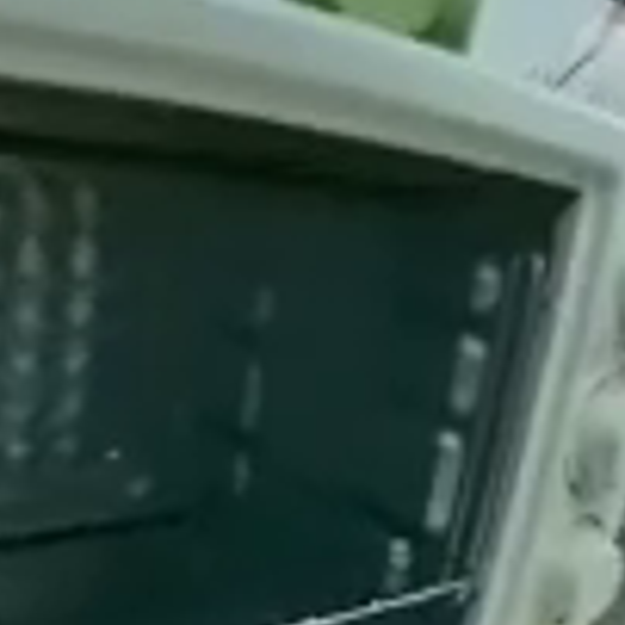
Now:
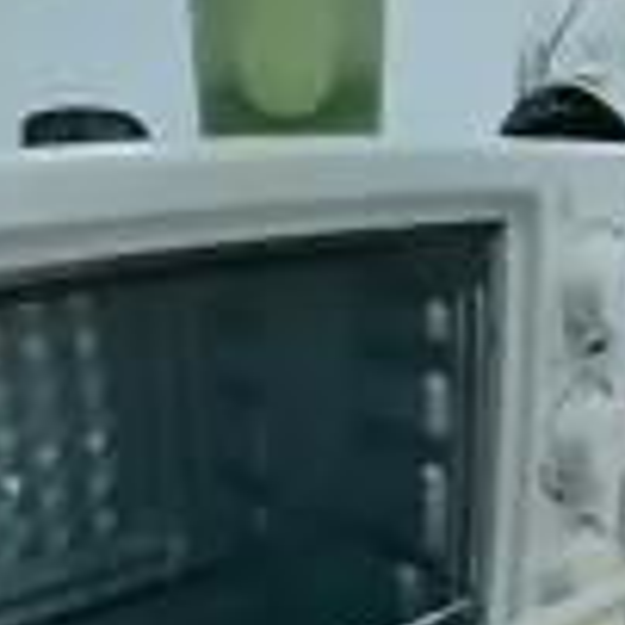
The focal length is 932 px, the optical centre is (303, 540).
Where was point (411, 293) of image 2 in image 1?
[463, 251]
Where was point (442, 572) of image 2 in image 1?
[439, 550]
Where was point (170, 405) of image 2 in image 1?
[162, 332]
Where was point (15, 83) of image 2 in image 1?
out of view
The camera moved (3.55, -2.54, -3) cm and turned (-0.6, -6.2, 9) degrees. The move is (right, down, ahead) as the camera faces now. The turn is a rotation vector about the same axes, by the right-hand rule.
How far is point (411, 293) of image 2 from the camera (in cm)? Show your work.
Match in image 1: (463, 251)
Lens distortion: too large to triangulate
Depth by eye: about 37.5 cm
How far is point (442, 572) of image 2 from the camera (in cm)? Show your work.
Match in image 1: (439, 550)
Lens distortion: small
Corrected for the turn = (439, 550) rotated by (0.6, 6.2, -9) degrees = (543, 510)
Parallax in x = 543 - 442 = 101 px
Pixels from centre = 543 - 303 = 240 px
Depth = (focal length * move right - pixels from centre * move ahead) / parallax = (932 * 3.55 - 240 * (-3)) / 101 = (3308.6 - (-720)) / 101 = 4028.6 / 101 = 39.9 cm
